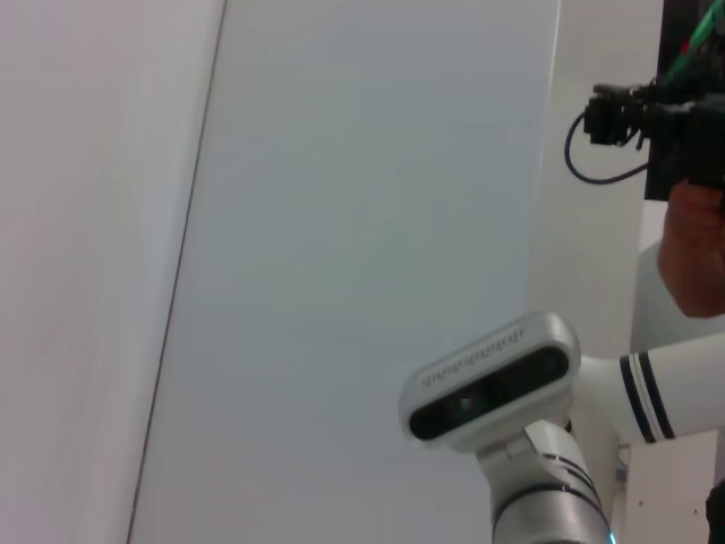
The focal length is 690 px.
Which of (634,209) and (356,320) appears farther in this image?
(634,209)

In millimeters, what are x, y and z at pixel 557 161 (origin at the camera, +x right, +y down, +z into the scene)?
(568, -320, 1945)

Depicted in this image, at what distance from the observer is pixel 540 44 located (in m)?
0.802

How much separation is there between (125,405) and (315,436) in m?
0.204

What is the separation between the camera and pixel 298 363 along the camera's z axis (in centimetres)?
77.5

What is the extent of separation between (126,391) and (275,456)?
0.573 feet

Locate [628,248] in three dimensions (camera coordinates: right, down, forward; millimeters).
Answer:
(746, -73, 1903)

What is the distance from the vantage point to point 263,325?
78.6cm

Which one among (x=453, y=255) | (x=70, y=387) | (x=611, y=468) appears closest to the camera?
(x=70, y=387)

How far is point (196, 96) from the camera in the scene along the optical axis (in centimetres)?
80.6

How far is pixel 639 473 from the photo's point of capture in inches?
68.22

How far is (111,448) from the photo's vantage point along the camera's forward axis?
708mm

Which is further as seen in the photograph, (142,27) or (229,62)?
(229,62)

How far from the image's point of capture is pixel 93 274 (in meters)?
0.637

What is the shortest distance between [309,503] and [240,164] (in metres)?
0.394

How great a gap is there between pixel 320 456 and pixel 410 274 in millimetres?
224

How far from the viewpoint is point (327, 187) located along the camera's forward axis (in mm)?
800

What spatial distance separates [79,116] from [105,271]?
14.8 centimetres

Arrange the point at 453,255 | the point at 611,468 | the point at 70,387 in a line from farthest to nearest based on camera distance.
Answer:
the point at 611,468, the point at 453,255, the point at 70,387

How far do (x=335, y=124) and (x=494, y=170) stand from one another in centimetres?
19.1

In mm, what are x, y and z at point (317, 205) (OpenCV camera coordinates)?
(-43, -81, 798)

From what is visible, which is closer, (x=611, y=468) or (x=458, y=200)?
(x=458, y=200)

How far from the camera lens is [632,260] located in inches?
74.64
